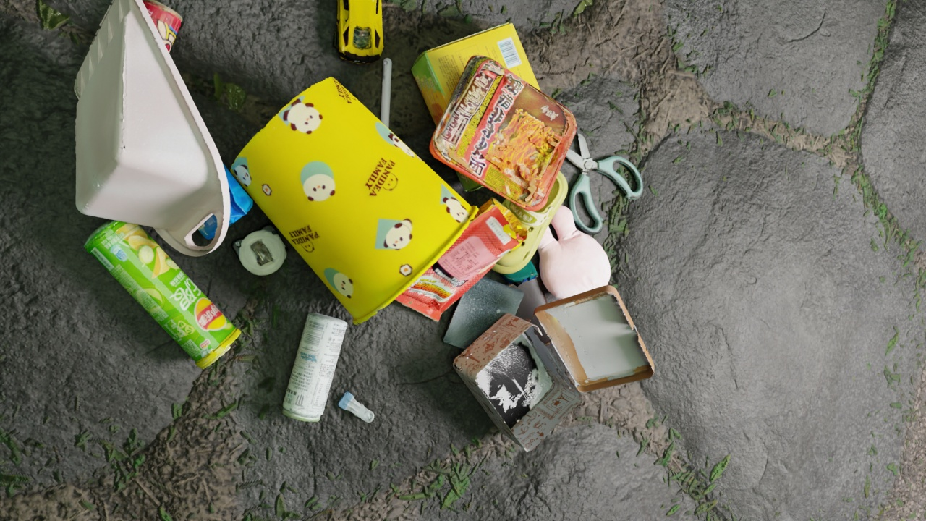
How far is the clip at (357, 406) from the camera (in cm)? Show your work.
Opposite edges: (341, 397), (374, 419)
Physical size across the view ≈ 5.9 cm
Apparent size = √((374 - 341)² + (419 - 397)²) = 40 px
Focal length ≈ 660 px
Distance = focal length × physical size / apparent size = 660 × 5.9 / 40 = 97.4 cm
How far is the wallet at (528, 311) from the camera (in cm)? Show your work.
Opposite edges: (537, 275), (541, 340)
Physical size across the view ≈ 10.5 cm
Apparent size = √((541 - 537)² + (340 - 275)²) = 65 px
Distance = focal length × physical size / apparent size = 660 × 10.5 / 65 = 106.6 cm
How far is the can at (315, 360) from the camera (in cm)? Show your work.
Opposite edges: (328, 316), (299, 420)
Physical size across the view ≈ 15.4 cm
Apparent size = √((328 - 299)² + (420 - 316)²) = 108 px
Distance = focal length × physical size / apparent size = 660 × 15.4 / 108 = 94.1 cm
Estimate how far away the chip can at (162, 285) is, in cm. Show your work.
Opposite edges: (101, 225), (225, 353)
Physical size across the view ≈ 23.3 cm
Apparent size = √((225 - 101)² + (353 - 225)²) = 178 px
Distance = focal length × physical size / apparent size = 660 × 23.3 / 178 = 86.4 cm
